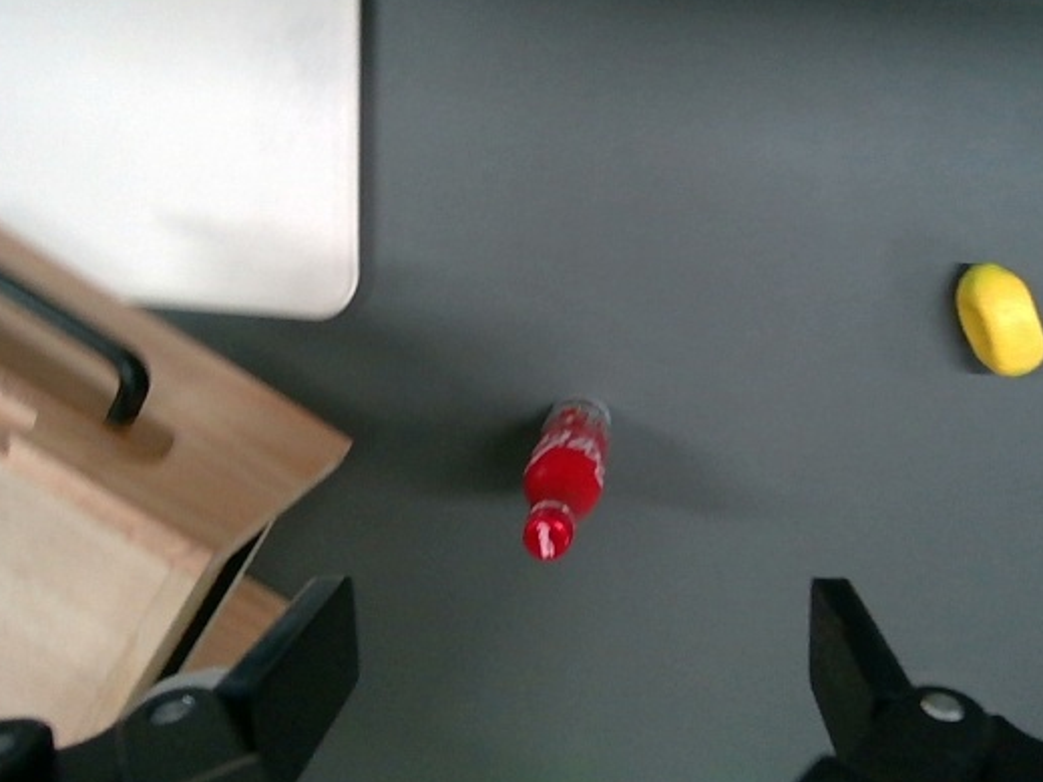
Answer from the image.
1. Which one is more in the foreground, the red bottle or the black handle?
The black handle
2. Compute the depth of the yellow lemon in camera coordinates. Give it in m. A rough figure will do.
0.55 m
3. what length is the yellow lemon
Give it in m. A rough figure will do.
0.09 m
